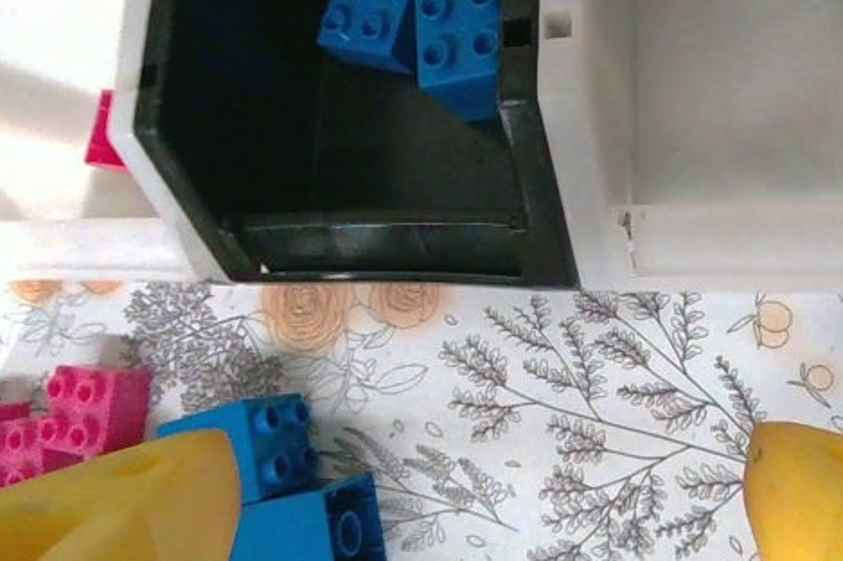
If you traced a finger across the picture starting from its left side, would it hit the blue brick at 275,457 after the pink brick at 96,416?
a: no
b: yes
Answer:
b
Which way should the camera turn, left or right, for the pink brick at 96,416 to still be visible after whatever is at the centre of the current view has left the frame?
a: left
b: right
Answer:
a
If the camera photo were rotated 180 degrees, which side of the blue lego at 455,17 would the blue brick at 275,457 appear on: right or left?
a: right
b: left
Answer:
a
